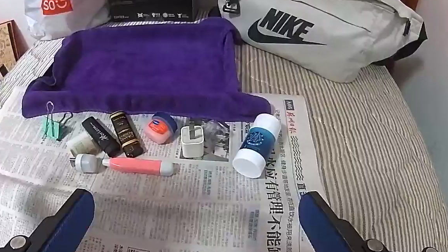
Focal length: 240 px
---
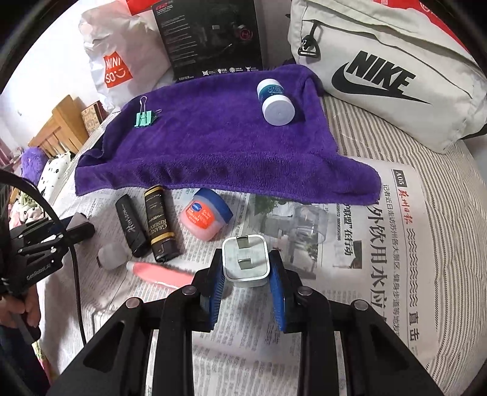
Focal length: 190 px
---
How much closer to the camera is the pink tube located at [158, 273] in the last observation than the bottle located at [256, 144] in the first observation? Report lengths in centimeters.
13.5 centimeters.

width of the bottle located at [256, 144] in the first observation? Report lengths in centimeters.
Around 3.6 centimeters.

